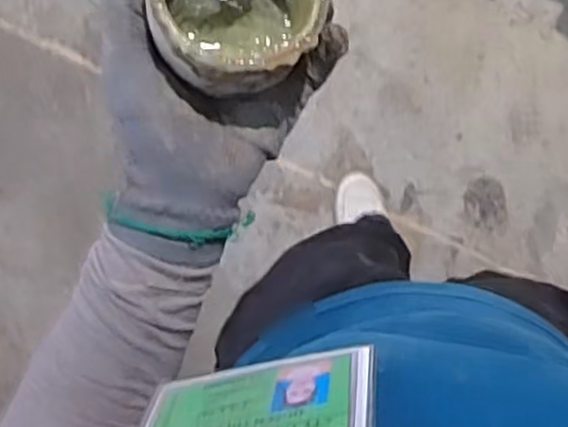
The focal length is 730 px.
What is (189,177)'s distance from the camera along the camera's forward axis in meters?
0.361

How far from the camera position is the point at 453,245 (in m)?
1.383

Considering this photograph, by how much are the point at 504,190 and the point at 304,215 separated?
0.390m

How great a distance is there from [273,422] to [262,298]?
38.7cm

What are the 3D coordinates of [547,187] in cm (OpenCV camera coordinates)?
(50.8, -4.9, 135.4)

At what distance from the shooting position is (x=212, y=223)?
374mm

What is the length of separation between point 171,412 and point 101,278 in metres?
0.097

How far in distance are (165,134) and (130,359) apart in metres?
0.123

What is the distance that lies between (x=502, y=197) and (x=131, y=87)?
3.702ft

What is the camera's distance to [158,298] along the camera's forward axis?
385 mm

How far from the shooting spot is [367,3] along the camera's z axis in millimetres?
1362

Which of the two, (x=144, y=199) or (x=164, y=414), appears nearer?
(x=164, y=414)

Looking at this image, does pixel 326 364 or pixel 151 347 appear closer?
pixel 326 364

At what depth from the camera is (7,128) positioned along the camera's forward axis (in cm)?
148.8

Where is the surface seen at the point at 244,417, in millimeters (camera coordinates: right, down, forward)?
(-15, 80, 296)

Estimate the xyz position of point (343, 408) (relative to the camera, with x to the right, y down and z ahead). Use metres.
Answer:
(0.024, 0.075, 0.282)

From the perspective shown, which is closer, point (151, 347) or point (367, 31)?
point (151, 347)

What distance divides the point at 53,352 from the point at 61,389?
2.0 centimetres

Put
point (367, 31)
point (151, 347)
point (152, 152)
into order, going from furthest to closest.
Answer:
1. point (367, 31)
2. point (151, 347)
3. point (152, 152)

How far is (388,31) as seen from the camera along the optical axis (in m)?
1.351

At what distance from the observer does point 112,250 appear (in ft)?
1.249

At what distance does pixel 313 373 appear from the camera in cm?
30.9

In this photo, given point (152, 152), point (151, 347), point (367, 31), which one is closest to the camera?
point (152, 152)
